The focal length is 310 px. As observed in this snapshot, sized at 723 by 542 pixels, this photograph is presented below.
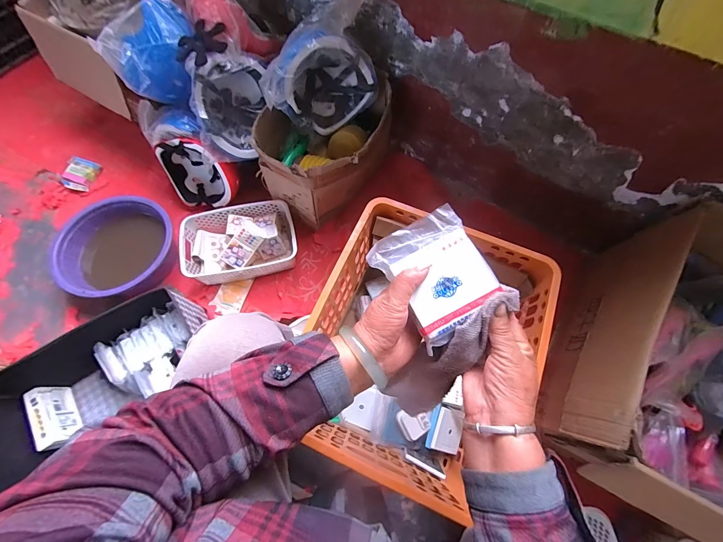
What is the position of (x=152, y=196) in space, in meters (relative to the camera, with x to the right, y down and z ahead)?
(-0.681, -0.243, 1.000)

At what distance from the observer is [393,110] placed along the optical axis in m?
0.895

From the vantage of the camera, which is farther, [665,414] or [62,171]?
[62,171]

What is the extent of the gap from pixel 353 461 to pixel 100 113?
1356 millimetres

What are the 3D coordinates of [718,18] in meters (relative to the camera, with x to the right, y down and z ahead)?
(0.510, -0.360, 0.439)

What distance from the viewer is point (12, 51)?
1.168 meters

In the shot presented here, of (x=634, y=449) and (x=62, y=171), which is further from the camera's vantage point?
(x=62, y=171)

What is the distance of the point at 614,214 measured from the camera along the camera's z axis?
78.0 centimetres

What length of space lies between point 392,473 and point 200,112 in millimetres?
859

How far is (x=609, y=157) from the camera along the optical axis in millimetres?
679

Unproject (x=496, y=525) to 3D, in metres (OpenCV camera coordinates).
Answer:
(0.111, 0.209, 0.251)

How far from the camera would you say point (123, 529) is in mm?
182

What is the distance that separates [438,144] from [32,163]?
1325 mm

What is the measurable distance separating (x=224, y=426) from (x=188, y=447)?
2.9 centimetres

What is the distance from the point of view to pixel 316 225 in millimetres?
878

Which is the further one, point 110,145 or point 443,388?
point 110,145

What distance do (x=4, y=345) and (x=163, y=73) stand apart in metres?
0.831

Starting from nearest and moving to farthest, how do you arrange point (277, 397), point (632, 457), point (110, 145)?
point (277, 397)
point (632, 457)
point (110, 145)

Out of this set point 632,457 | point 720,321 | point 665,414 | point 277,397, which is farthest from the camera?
point 720,321

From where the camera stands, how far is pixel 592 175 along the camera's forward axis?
73.6 cm

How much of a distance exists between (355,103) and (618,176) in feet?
2.137

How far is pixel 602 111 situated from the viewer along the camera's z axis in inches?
24.17

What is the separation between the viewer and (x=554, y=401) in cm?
67.7
